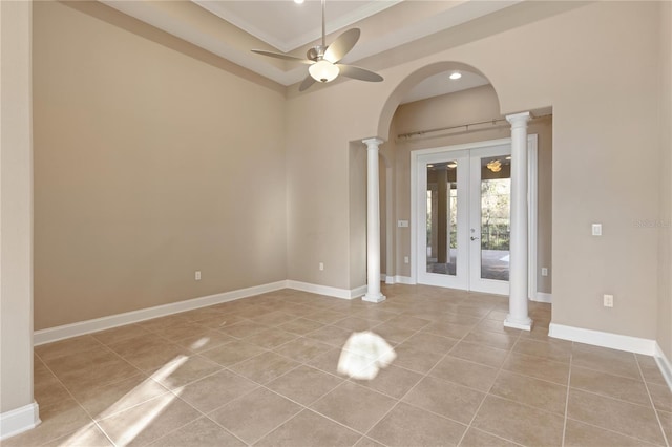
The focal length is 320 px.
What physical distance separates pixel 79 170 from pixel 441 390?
4.22 meters

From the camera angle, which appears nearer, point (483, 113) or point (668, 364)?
point (668, 364)

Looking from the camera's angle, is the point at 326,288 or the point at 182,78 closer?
the point at 182,78

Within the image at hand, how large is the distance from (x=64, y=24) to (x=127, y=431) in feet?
13.3

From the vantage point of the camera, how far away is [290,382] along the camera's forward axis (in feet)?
8.18

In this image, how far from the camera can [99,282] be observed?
3.68 m

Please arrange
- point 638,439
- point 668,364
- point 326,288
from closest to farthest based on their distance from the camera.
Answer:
point 638,439, point 668,364, point 326,288

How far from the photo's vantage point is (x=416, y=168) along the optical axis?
20.1 ft

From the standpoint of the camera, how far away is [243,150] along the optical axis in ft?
17.1

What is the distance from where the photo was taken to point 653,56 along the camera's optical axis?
9.56ft

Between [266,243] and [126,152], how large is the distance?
8.12 feet

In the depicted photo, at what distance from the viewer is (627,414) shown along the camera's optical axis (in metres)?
2.07

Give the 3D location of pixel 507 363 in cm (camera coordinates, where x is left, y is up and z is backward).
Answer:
(-151, -123, -279)

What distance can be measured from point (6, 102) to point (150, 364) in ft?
7.18

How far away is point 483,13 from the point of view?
3.67 m

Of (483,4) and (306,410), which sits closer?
(306,410)

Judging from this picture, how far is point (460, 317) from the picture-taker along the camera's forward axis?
4.11m

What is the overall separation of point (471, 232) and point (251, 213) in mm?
3820

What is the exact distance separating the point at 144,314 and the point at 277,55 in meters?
3.49

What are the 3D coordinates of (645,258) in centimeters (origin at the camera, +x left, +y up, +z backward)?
(-286, -33, -295)

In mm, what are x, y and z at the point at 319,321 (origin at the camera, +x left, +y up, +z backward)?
(204, -1229, -3986)

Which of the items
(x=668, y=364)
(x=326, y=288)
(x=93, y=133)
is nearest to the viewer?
(x=668, y=364)

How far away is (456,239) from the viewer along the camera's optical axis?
18.9ft
